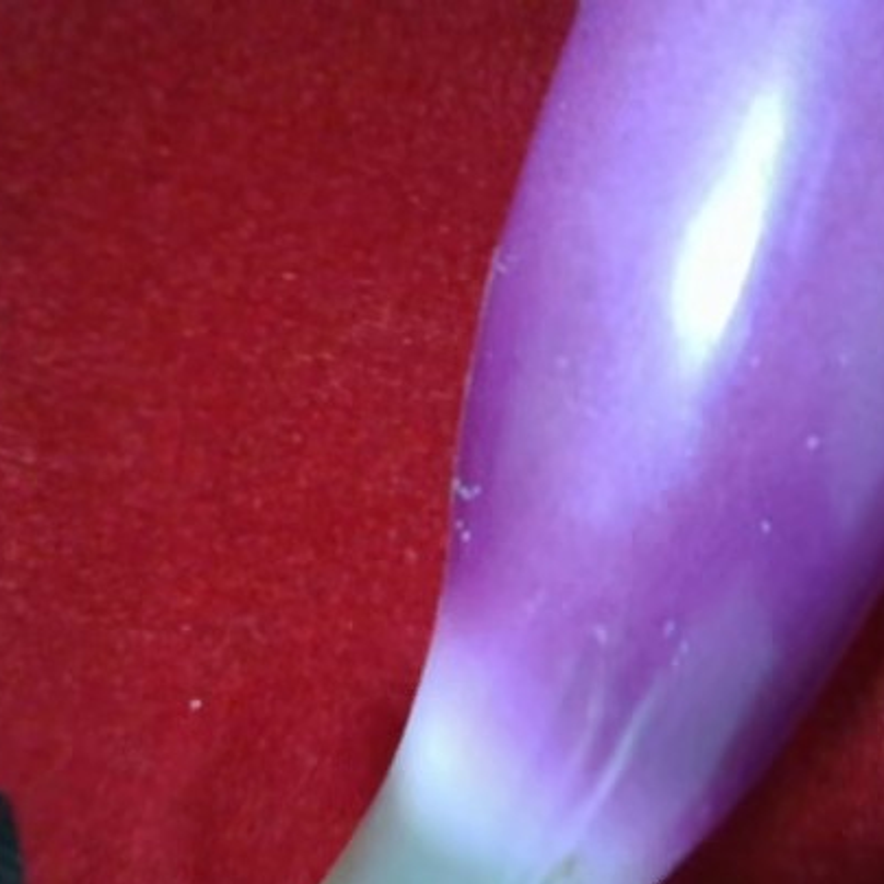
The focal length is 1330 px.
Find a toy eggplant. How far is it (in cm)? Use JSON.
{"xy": [791, 206], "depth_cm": 11.4}
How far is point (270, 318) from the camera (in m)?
0.167
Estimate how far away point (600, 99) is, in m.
0.123
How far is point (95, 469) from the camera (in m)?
0.173
